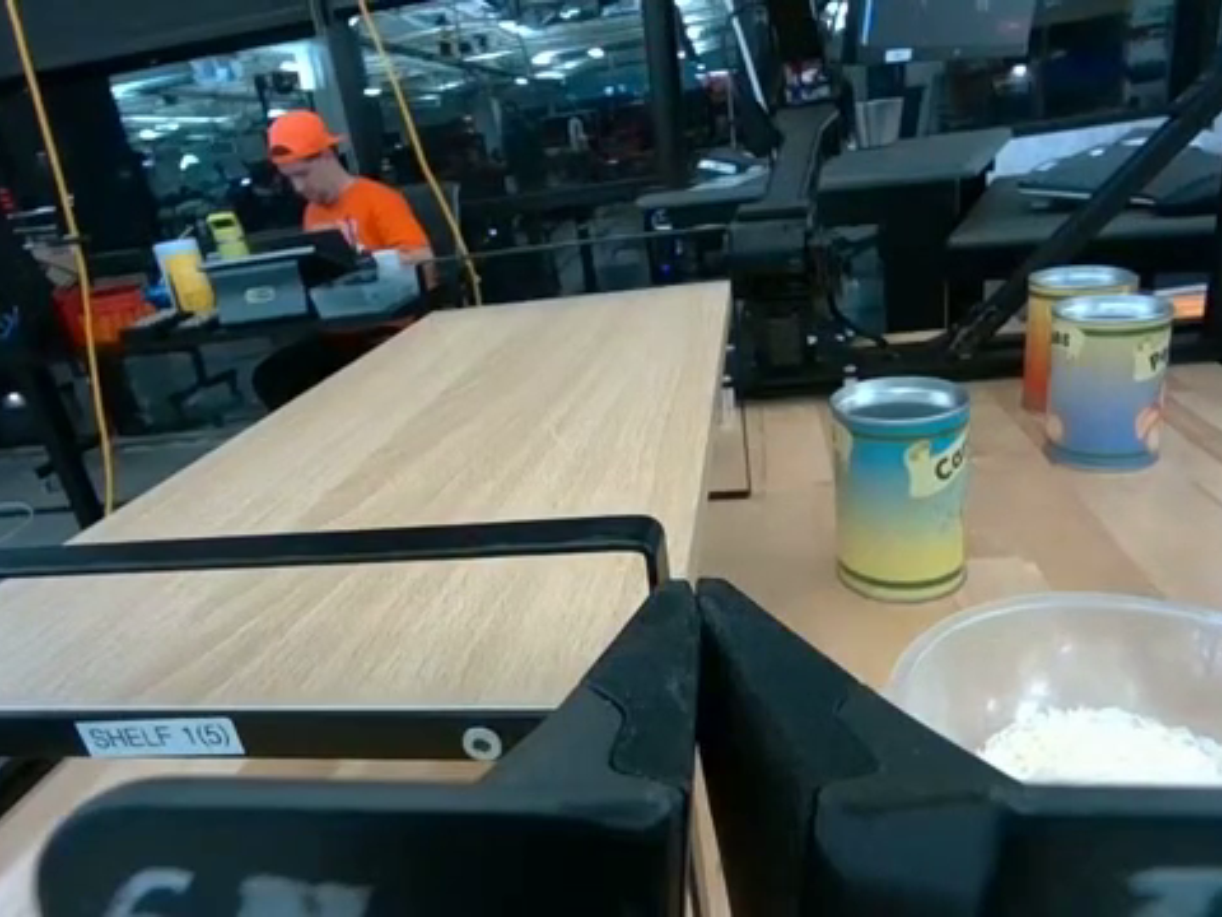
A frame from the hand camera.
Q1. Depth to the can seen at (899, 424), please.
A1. About 38.7 cm.

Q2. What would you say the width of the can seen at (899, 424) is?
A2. roughly 6.1 cm

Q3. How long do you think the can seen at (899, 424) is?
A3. About 11.4 cm, I think.

